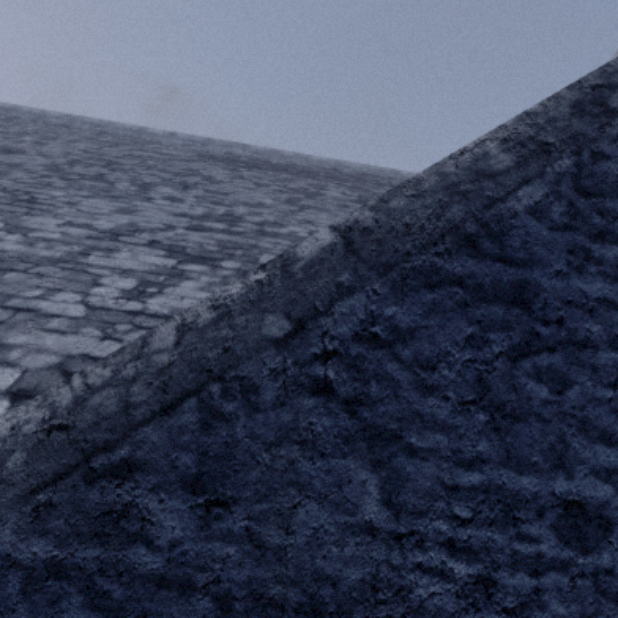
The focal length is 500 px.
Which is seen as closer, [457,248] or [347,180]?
[457,248]

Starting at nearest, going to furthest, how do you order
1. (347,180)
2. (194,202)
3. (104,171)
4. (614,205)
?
(614,205), (194,202), (104,171), (347,180)

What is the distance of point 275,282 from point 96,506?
1.01 metres

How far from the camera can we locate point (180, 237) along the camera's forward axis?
5423 millimetres

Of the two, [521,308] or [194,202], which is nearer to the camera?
[521,308]

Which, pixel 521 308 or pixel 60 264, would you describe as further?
pixel 60 264

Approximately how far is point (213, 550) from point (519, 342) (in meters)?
1.38

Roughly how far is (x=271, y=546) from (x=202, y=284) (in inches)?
123

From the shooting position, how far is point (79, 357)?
3428 mm

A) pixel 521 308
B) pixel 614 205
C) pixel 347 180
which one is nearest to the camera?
pixel 521 308

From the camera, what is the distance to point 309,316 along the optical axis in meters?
1.92

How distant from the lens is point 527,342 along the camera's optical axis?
1.94 m

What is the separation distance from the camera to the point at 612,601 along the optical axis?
66.6 inches

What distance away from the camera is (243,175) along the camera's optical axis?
8.05 meters

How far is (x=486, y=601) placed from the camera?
5.49 feet

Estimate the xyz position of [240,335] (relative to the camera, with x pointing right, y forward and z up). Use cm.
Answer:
(-24, 189, -10)

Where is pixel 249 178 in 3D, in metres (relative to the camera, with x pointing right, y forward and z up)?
(-0.84, 7.91, 1.90)

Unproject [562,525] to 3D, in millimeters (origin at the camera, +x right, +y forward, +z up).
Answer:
(958, 1753, -818)

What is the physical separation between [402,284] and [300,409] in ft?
2.06

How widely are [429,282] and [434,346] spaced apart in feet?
0.83

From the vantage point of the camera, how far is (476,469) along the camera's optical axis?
1796mm

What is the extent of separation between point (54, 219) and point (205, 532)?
181 inches

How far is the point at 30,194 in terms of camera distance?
5.94m
